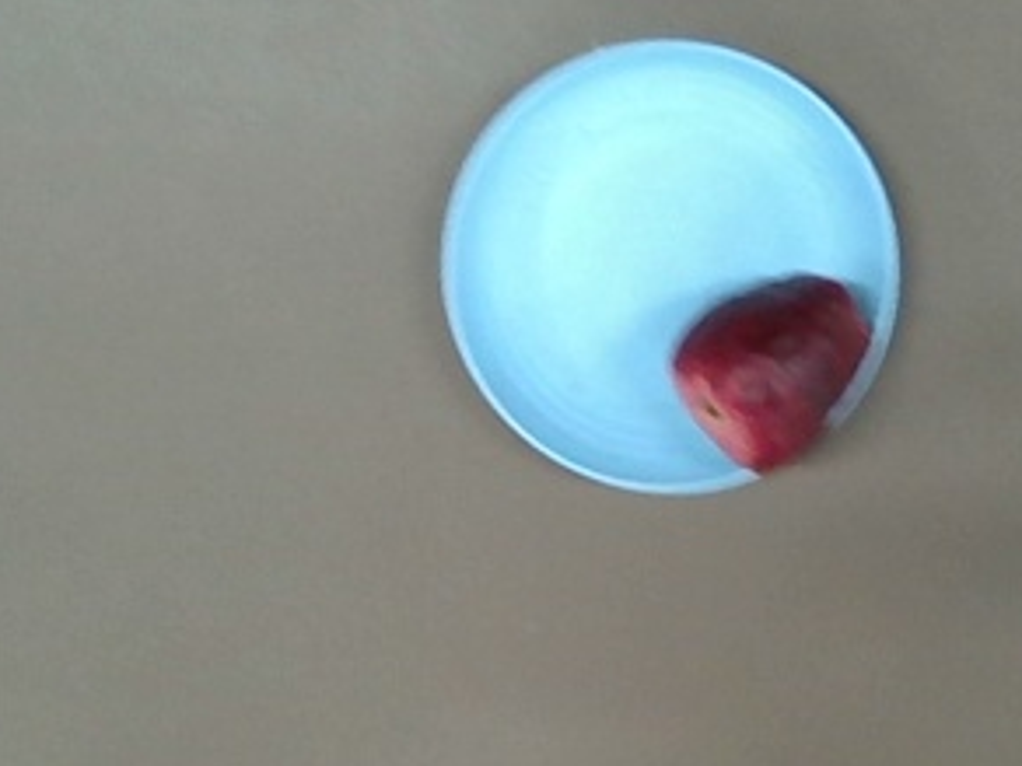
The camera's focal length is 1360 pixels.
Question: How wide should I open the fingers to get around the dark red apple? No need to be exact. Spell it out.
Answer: eighty-five millimetres

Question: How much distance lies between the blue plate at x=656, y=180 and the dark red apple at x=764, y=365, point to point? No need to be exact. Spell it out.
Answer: one hundred six millimetres

